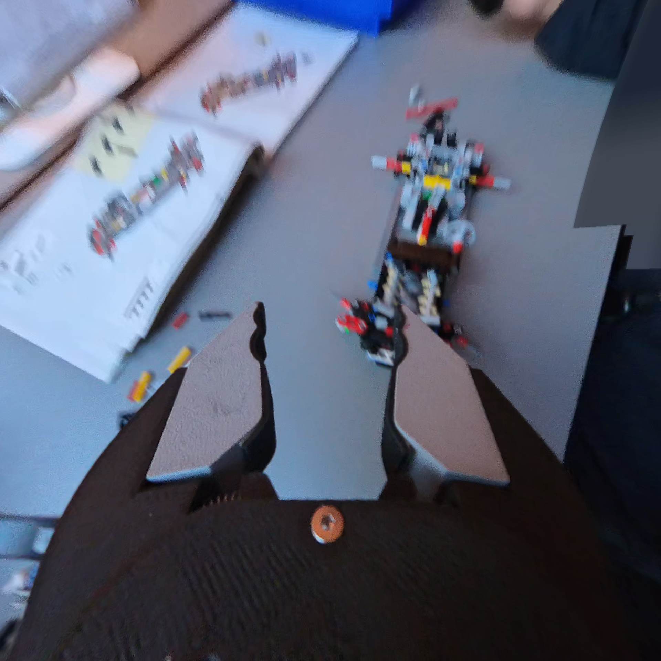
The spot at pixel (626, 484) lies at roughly 0.25 meters from the camera.
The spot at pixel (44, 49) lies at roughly 0.27 meters from the camera.
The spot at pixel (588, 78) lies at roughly 0.33 meters from the camera.
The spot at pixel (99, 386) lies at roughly 0.23 meters from the camera.
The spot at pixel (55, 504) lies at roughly 0.20 meters from the camera.
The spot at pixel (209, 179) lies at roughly 0.27 meters from the camera.
